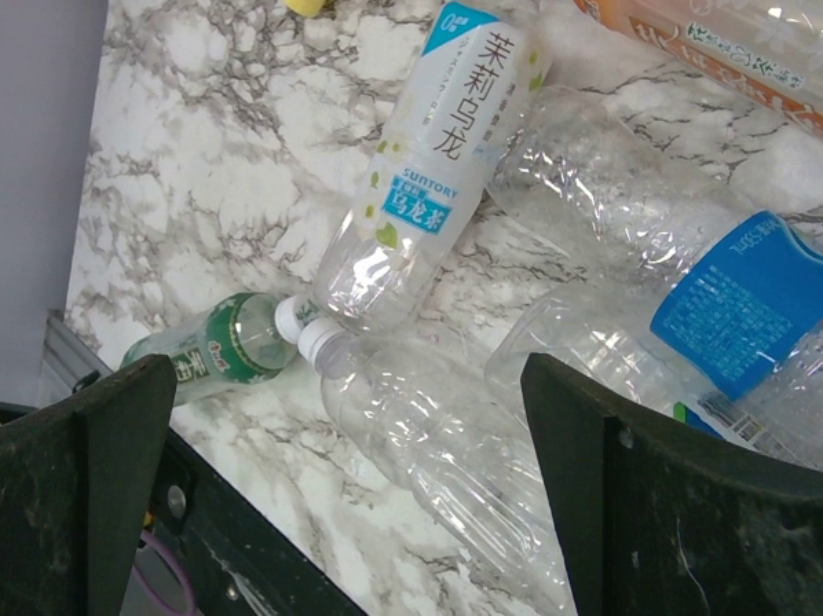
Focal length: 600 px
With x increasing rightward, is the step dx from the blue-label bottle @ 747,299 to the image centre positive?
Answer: no
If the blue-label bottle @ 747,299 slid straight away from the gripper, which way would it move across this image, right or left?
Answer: right
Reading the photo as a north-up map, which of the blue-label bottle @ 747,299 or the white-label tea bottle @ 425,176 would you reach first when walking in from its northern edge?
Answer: the white-label tea bottle
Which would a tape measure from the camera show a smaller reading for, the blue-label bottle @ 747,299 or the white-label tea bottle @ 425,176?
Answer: the blue-label bottle
